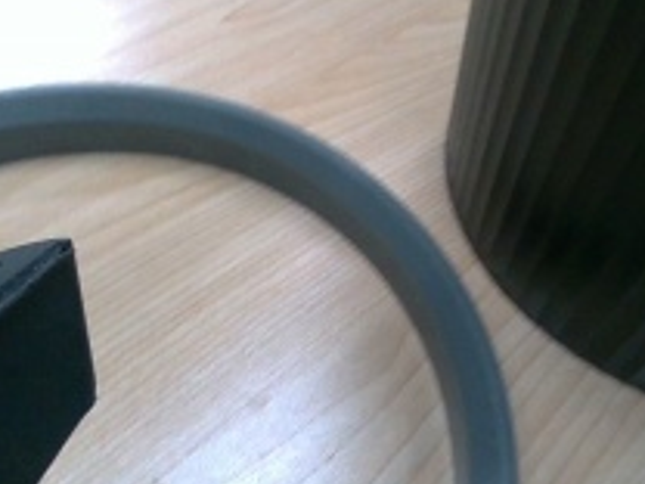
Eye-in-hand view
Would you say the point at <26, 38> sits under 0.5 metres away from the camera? Yes.
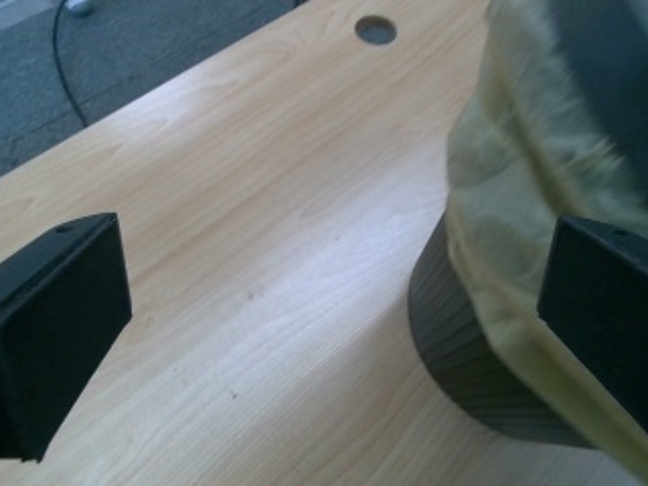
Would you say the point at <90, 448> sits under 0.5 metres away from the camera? Yes.
